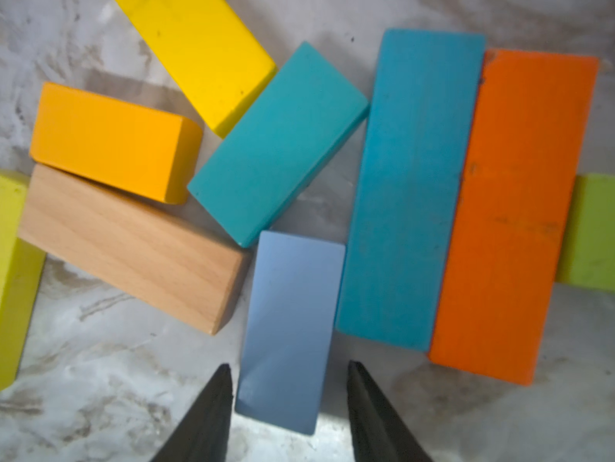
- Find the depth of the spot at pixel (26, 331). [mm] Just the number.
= 112
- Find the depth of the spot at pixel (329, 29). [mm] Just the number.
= 95
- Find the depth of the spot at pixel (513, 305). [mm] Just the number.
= 79
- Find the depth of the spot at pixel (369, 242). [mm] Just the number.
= 83
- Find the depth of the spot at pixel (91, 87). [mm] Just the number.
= 105
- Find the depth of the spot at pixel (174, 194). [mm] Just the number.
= 92
